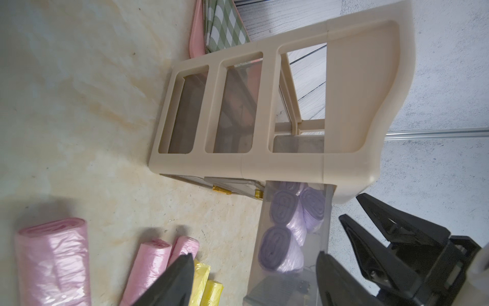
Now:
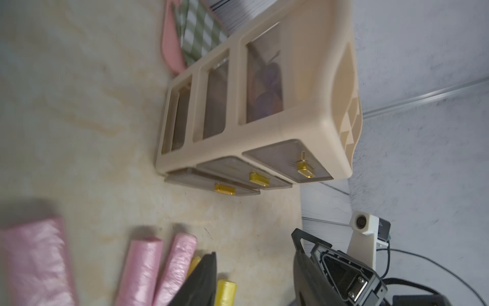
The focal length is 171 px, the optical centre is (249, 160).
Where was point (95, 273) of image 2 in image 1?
[103, 278]
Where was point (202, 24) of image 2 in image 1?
[227, 21]
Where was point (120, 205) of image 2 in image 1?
[133, 206]
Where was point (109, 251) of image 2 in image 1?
[118, 254]
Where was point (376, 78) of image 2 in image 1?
hidden
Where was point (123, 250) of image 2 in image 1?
[130, 253]
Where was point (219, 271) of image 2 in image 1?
[208, 272]
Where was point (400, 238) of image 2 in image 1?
hidden
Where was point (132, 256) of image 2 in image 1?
[141, 260]
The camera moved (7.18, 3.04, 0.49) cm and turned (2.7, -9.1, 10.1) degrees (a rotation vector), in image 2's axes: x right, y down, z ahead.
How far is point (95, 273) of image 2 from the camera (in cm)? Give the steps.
Same point in image 1: (103, 278)
Lens distortion: small, but non-square pixels can throw off triangulation
Estimated depth ≈ 19.3 cm
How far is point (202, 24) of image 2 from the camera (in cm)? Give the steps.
Same point in image 1: (227, 21)
Lens distortion: small, but non-square pixels can throw off triangulation
Estimated depth ≈ 39.0 cm
